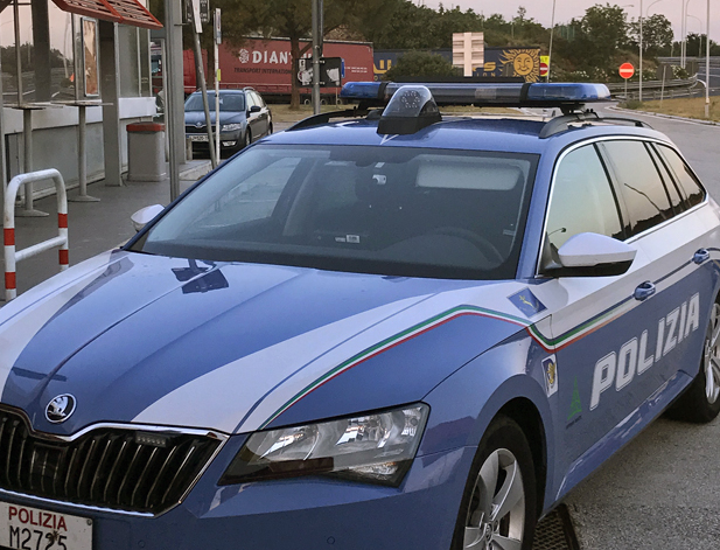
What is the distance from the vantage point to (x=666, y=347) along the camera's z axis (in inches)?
221

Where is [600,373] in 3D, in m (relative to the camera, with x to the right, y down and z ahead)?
(0.88, 0.36, 4.70)

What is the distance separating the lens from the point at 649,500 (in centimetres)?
529

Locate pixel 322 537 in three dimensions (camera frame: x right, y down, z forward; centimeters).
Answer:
(-10, 68, 328)

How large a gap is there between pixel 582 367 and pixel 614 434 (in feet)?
1.88

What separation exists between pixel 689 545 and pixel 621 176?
1.64 meters

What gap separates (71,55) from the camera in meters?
18.6

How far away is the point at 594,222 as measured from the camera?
5054 millimetres

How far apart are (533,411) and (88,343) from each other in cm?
140

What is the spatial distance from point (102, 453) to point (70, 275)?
1422 millimetres

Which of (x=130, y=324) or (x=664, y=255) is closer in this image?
(x=130, y=324)

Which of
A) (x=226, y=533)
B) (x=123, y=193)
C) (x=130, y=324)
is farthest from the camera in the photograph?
(x=123, y=193)

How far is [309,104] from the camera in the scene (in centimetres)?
5899

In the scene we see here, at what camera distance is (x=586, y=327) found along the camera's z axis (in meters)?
4.54

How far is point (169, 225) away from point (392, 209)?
3.09 feet

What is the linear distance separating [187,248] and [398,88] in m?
1.35

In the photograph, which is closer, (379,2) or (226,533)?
(226,533)

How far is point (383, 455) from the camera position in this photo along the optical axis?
11.1ft

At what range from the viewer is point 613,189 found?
5395 mm

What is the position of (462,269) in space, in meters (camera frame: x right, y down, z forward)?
(0.35, -0.02, 4.38)

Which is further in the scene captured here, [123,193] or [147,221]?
[123,193]

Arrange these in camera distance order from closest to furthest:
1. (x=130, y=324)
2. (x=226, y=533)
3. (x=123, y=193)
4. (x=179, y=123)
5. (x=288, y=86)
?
1. (x=226, y=533)
2. (x=130, y=324)
3. (x=179, y=123)
4. (x=123, y=193)
5. (x=288, y=86)

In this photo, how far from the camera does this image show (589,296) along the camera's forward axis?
15.1 feet
